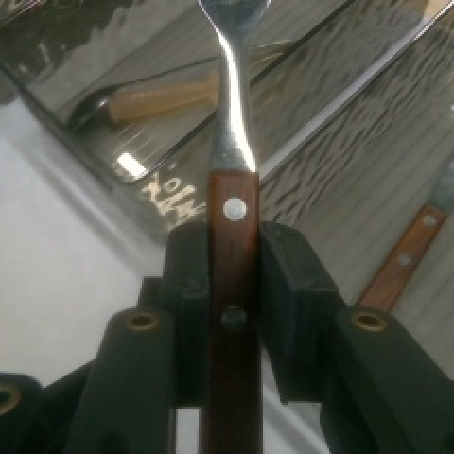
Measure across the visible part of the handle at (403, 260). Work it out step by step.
True size ≈ 1.5 cm
Edge pixels: (390, 252), (415, 269)
Size in pixels = sqrt((415 - 390)^2 + (269 - 252)^2) = 30 px
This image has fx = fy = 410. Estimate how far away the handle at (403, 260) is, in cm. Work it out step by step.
Distance = focal length * true size / size in pixels = 410 * 1.5 / 30 = 20.5 cm
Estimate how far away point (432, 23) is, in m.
0.197
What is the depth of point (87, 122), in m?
0.285
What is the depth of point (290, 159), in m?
0.174
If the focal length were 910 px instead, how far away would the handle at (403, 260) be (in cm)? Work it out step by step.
Distance = focal length * true size / size in pixels = 910 * 1.5 / 30 = 45.5 cm
